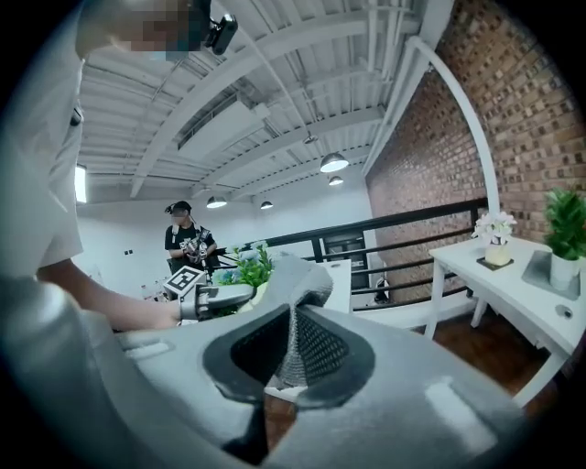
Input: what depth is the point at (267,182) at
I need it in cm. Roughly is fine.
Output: The point at (267,182) sits about 492 cm away.
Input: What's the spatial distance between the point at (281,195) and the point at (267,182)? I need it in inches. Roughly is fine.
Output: Approximately 54 in.
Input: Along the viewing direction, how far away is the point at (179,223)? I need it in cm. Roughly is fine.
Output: Close to 122 cm.
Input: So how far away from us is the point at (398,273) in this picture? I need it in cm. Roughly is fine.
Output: 313 cm, roughly.
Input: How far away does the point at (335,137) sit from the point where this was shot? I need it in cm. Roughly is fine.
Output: It's 308 cm away.
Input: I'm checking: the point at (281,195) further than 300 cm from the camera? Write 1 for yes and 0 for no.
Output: 1
